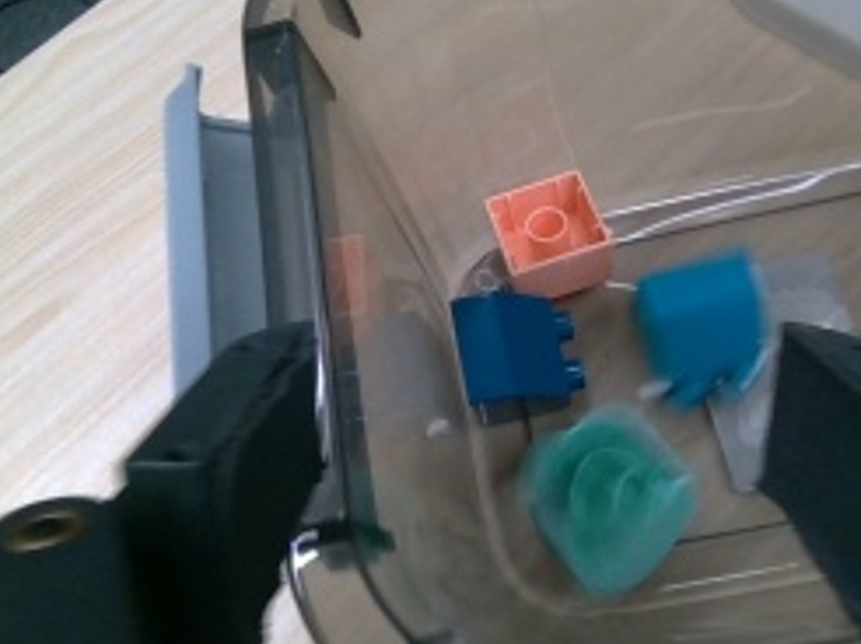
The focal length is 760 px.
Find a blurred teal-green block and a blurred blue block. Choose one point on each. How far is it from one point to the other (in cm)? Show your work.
Blurred teal-green block: pixel (607, 502), depth ≈ 20.9 cm
Blurred blue block: pixel (701, 320), depth ≈ 22.2 cm
Gap across the image ≈ 5.8 cm
Depth gap = 22.2 − 20.9 = 1.3 cm
Distance = √(gap across the image² + depth gap²) = √(5.8² + 1.3²) = 5.9 cm
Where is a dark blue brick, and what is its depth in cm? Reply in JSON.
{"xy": [512, 355], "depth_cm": 21.3}
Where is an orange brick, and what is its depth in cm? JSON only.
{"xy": [547, 232], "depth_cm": 23.7}
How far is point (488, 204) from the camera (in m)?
0.237
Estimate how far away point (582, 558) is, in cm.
21.2
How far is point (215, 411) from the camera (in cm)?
7.6
